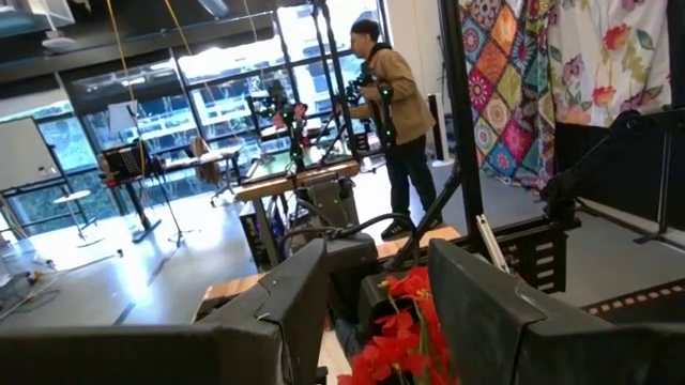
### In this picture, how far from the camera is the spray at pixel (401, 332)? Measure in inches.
~10.3 in.

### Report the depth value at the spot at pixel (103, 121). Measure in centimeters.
~463.7 cm.

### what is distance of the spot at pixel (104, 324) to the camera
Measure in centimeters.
~262.1 cm.

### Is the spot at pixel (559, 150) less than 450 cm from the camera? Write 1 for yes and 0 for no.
1

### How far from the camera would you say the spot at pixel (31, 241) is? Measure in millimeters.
~4622 mm.

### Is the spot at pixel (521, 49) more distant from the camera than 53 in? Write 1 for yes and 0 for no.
1

